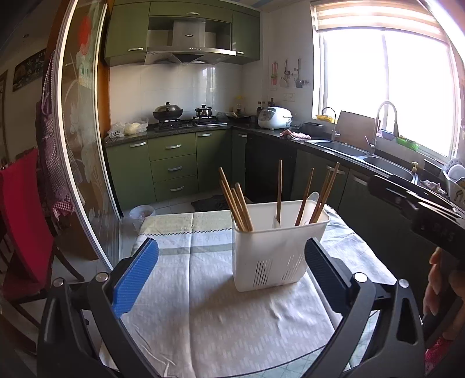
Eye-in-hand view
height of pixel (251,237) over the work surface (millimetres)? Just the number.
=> 150
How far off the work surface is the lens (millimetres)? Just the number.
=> 303
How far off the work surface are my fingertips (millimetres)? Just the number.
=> 211
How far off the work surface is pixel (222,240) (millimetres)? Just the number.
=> 0
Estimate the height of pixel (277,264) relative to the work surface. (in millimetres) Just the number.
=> 80
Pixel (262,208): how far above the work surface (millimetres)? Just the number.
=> 151
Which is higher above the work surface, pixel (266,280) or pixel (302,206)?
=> pixel (302,206)
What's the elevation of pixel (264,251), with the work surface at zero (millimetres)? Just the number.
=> 117
